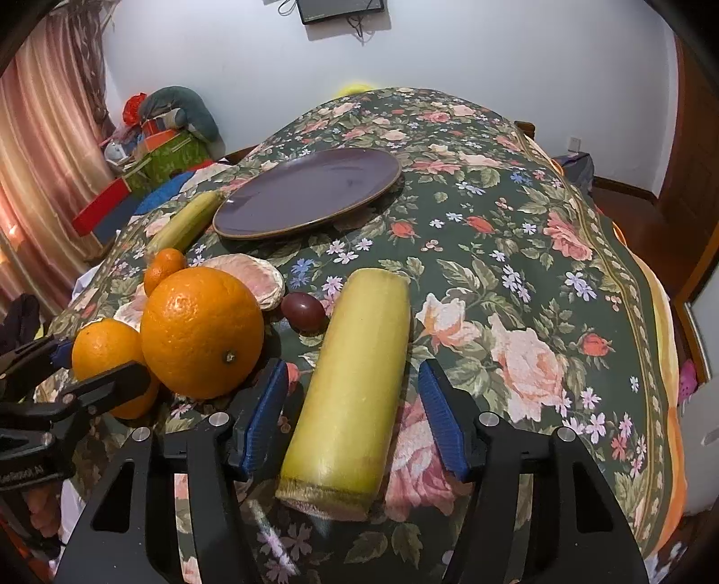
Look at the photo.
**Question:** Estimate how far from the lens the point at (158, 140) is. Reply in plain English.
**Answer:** It's roughly 1088 millimeters from the lens.

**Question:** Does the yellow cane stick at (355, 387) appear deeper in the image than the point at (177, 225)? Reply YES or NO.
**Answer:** NO

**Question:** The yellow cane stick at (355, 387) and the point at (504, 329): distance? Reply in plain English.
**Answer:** It's about 90 millimeters.

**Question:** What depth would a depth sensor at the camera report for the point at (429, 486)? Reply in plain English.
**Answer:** About 88 millimeters from the camera.

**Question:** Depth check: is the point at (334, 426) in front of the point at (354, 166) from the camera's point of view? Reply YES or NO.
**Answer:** YES

